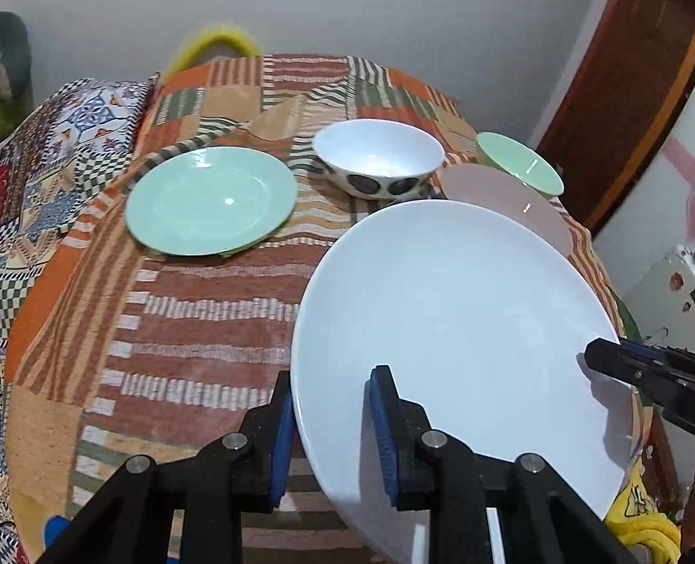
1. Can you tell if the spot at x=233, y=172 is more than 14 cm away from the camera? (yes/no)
yes
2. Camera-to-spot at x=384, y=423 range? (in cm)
approx. 8.8 cm
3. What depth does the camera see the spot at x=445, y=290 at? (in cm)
approx. 16.0 cm
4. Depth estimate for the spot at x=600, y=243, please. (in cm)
approx. 116.8 cm
